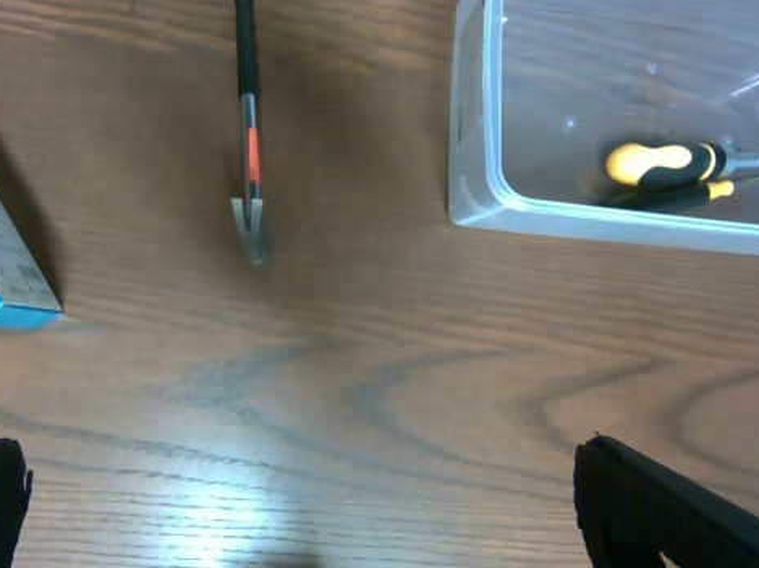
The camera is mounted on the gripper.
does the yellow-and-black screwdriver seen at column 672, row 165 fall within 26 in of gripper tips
yes

